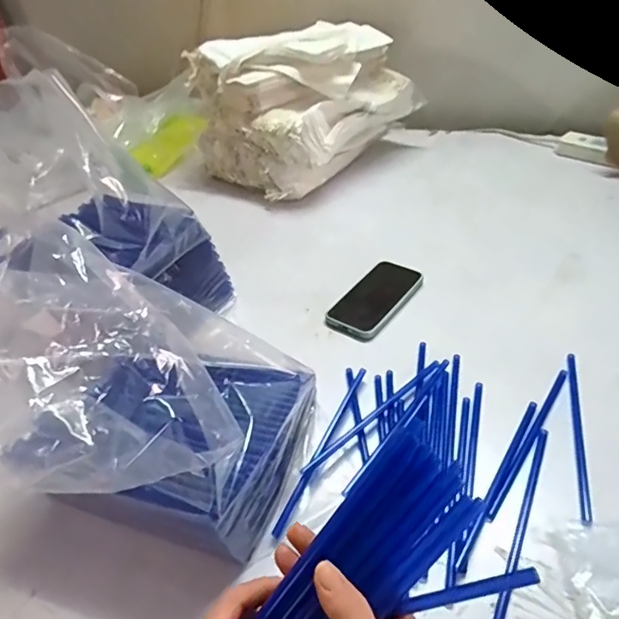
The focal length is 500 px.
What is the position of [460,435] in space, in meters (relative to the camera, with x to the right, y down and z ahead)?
(0.160, 0.134, 0.528)

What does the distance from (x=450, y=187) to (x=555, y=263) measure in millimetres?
274

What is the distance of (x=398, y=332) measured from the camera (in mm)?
661

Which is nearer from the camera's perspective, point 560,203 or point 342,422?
point 342,422

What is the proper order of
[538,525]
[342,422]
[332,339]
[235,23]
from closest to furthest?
[538,525]
[342,422]
[332,339]
[235,23]

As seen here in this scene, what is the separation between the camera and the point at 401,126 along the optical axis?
1153 mm

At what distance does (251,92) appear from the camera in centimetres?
91.5

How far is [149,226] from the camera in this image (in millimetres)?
557

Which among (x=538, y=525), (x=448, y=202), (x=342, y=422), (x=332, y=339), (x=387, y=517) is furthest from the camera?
(x=448, y=202)

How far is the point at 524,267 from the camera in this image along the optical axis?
758 millimetres

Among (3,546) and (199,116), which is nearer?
(3,546)

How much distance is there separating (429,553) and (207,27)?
1.386 metres

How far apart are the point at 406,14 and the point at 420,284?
0.898 metres

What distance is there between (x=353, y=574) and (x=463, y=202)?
760 millimetres

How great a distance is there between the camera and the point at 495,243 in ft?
2.681

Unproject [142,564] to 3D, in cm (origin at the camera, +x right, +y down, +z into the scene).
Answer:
(-16.3, 24.9, 48.7)

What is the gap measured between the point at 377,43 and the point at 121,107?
1.848 feet

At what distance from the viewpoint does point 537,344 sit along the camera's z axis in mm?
628

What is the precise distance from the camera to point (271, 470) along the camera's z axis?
1.526 feet

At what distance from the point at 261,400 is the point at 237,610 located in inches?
7.78

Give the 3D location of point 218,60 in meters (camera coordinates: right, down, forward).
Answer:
(-0.175, -0.477, 0.955)

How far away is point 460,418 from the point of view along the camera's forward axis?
1.792 ft

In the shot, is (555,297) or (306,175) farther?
(306,175)
